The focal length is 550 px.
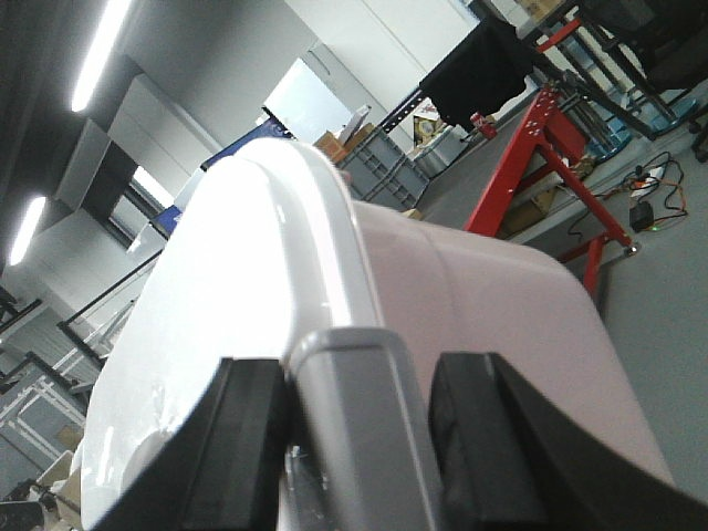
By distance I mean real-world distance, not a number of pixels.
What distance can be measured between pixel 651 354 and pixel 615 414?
144.7 cm

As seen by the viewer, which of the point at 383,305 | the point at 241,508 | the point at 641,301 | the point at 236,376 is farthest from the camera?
the point at 641,301

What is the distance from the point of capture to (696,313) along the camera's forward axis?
145.4 centimetres

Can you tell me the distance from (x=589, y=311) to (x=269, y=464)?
0.205 m

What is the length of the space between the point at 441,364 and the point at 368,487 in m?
0.026

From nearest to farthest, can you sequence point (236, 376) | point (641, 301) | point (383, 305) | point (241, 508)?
1. point (241, 508)
2. point (236, 376)
3. point (383, 305)
4. point (641, 301)

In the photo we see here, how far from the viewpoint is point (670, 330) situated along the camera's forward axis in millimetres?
1480

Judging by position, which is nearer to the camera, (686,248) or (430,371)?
(430,371)

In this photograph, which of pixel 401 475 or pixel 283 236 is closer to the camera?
pixel 401 475

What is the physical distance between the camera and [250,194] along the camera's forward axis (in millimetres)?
162

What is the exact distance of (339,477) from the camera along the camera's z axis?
89 millimetres

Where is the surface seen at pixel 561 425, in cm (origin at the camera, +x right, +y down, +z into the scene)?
(3.2, 2.7, 8.4)

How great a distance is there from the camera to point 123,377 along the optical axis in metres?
0.210

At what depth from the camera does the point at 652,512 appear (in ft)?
0.209

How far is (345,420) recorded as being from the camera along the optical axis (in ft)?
0.299

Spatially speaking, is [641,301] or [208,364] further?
[641,301]

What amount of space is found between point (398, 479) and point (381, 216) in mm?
85

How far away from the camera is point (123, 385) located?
0.682 feet

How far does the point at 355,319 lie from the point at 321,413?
0.090ft

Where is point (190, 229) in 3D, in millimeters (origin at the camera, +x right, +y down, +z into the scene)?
(-58, -6, 196)

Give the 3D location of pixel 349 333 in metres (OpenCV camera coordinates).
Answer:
(-0.001, 0.016, 0.100)

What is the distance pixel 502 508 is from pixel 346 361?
0.116ft

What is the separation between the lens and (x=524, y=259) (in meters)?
0.233
